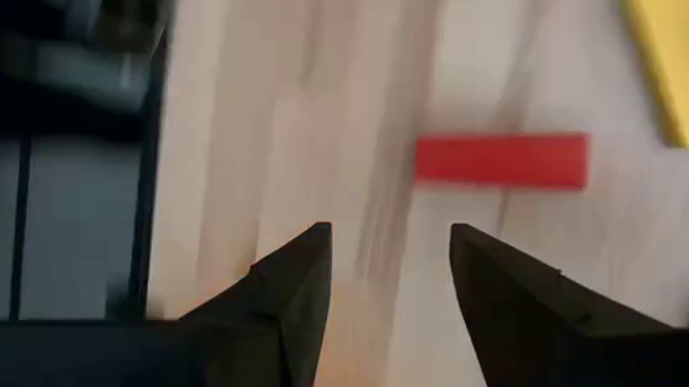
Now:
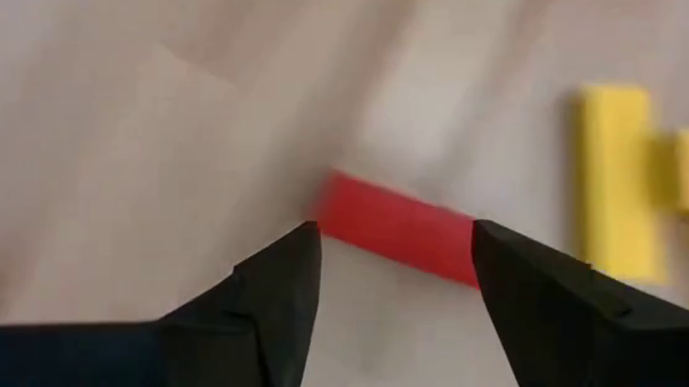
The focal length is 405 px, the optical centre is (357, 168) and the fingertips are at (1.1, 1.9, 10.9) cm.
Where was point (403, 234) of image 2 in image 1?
[492, 164]
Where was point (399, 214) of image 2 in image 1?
[485, 152]
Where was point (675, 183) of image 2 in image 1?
out of view
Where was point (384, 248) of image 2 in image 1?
[480, 179]
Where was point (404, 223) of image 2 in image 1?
[492, 157]
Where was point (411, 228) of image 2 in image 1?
[499, 159]
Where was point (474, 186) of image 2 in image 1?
[550, 102]
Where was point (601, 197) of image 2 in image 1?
[668, 73]
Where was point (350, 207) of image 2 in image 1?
[441, 156]
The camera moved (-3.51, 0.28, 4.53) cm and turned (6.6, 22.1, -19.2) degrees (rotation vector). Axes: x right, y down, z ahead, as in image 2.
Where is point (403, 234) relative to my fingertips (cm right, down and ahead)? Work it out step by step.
Match in image 1: (492, 164)
Lens distortion: small
Without the rotation = (492, 164) rotated by (-6.6, -22.1, 19.2) degrees = (321, 227)
Shift in x = 321 - 403 = -82 px
Pixels from centre = 321 - 357 = -36 px
Depth = (focal length * move right - pixels from centre * move ahead) / shift = (405 * (-3.51) - (-36) * 4.53) / (-82) = (-1421.55 - (-163.08)) / (-82) = -1258.47 / (-82) = 15.3 cm
Right of the camera = (x - centre x) * depth / focal length = (403 - 357) * 15.3 / 405 = 1.7 cm
Down from the camera = (y - centre y) * depth / focal length = (234 - 168) * 15.3 / 405 = 2.5 cm
From the fingertips = (right, down, depth) - fingertips = (1.7, 2.5, 15.3) - (1.1, 1.9, 10.9) = (0.6, 0.6, 4.4) cm
Would closing now pinch that exact spot? no
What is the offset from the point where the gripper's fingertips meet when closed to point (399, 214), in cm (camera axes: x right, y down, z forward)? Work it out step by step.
Match in image 1: (485, 152)
Lens distortion: small
Without the rotation = (485, 152) rotated by (-6.6, -22.1, 19.2) degrees = (318, 214)
Shift in x = 318 - 399 = -81 px
Pixels from centre = 318 - 357 = -39 px
Depth = (focal length * move right - pixels from centre * move ahead) / shift = (405 * (-3.51) - (-39) * 4.53) / (-81) = (-1421.55 - (-176.67)) / (-81) = -1244.88 / (-81) = 15.4 cm
Right of the camera = (x - centre x) * depth / focal length = (399 - 357) * 15.4 / 405 = 1.6 cm
Down from the camera = (y - centre y) * depth / focal length = (214 - 168) * 15.4 / 405 = 1.7 cm
From the fingertips = (right, down, depth) - fingertips = (1.6, 1.7, 15.4) - (1.1, 1.9, 10.9) = (0.5, -0.2, 4.5) cm
Would closing now pinch that exact spot? no
